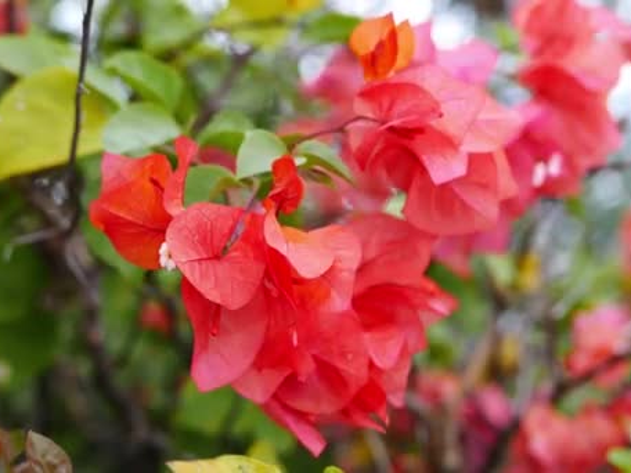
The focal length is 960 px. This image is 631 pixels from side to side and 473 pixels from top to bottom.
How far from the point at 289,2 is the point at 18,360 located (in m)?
0.31

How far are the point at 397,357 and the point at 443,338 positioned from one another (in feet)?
1.47

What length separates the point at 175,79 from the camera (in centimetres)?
49

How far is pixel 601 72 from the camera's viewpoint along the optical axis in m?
0.49

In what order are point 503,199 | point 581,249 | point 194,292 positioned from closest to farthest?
point 194,292
point 503,199
point 581,249

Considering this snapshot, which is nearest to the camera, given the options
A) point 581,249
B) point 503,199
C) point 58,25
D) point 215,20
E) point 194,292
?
point 194,292

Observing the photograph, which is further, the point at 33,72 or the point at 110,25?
the point at 110,25

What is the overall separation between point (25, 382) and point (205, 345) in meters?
0.42

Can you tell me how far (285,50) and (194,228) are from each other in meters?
0.37

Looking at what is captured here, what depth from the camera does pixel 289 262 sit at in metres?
0.35

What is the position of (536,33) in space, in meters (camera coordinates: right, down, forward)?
(0.12, -0.11, 0.51)

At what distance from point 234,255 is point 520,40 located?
0.98 ft

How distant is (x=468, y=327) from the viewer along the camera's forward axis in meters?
0.83

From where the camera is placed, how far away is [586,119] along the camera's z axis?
505 mm

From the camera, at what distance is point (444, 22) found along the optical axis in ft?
4.60

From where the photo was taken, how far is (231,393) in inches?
25.3

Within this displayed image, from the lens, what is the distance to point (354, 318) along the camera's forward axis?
0.38 meters

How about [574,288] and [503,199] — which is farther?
[574,288]

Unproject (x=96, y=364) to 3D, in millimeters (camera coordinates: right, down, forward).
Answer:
(-148, 86, 641)

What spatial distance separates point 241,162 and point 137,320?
1.53 ft

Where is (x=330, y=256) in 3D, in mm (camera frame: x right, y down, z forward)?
(5, 7, 354)

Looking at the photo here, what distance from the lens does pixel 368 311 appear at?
416 mm

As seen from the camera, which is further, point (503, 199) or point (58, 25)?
point (58, 25)
